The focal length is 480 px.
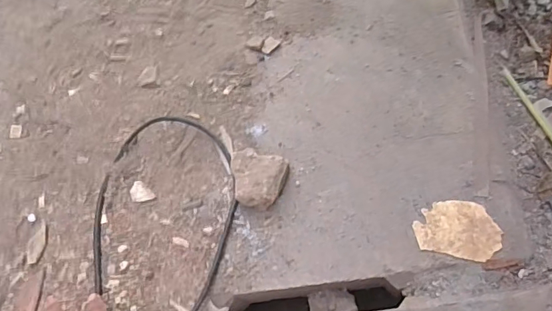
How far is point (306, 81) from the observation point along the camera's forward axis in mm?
642

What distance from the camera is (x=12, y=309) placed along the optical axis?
22.63 inches

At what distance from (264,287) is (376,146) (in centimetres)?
21.3

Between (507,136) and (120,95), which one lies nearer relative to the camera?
(507,136)

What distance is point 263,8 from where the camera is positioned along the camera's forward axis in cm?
70.0

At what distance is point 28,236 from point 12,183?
72 millimetres

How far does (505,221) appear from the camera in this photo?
525 mm

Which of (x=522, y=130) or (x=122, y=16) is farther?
(x=122, y=16)

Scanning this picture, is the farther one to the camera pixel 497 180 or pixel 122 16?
pixel 122 16

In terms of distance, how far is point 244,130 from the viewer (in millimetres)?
632

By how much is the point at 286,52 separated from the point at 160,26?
0.20 meters

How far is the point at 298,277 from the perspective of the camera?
0.55 meters

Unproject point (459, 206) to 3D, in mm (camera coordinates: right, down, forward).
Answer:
(213, 60, 536)

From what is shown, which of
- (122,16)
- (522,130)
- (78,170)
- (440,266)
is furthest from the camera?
(122,16)

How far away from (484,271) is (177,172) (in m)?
0.39

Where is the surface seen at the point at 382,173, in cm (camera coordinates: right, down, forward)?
(13.0, 2.2, 57.3)

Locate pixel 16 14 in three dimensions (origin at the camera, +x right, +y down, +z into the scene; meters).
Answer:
(-0.361, -0.201, 0.721)

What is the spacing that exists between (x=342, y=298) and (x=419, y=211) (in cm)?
13.7

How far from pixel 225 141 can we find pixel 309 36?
193 mm

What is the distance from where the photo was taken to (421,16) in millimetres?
645

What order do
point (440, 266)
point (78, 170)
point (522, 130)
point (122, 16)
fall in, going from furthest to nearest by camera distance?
1. point (122, 16)
2. point (78, 170)
3. point (522, 130)
4. point (440, 266)

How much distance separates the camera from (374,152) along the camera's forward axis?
0.58m

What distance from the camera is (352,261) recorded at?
0.54 m
